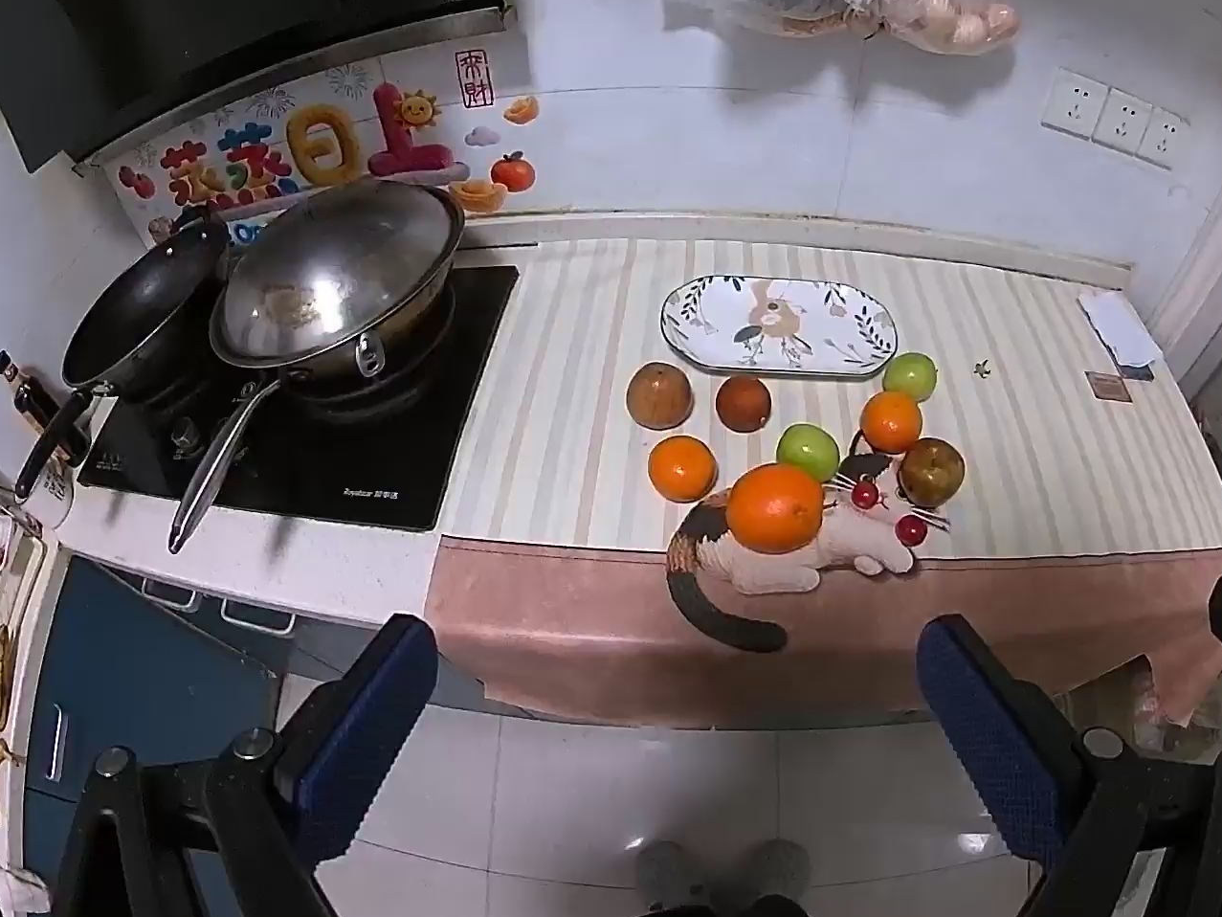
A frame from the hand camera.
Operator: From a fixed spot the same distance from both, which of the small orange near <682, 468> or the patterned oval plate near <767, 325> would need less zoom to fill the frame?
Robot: The patterned oval plate.
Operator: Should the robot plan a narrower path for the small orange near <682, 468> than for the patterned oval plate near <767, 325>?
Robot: Yes.
